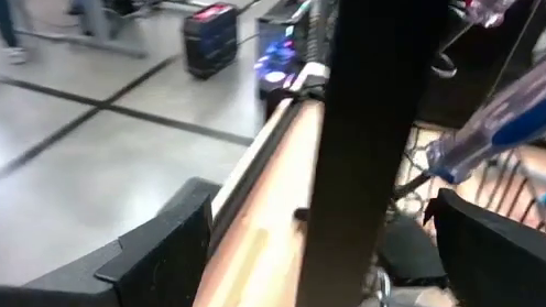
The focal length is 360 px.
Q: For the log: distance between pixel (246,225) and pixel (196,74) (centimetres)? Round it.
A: 217
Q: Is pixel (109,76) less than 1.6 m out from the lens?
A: No.
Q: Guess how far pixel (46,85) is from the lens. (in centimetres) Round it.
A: 239
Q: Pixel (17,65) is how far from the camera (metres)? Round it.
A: 2.60
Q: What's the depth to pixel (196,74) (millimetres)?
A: 2504
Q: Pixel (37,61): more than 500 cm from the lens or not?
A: No.
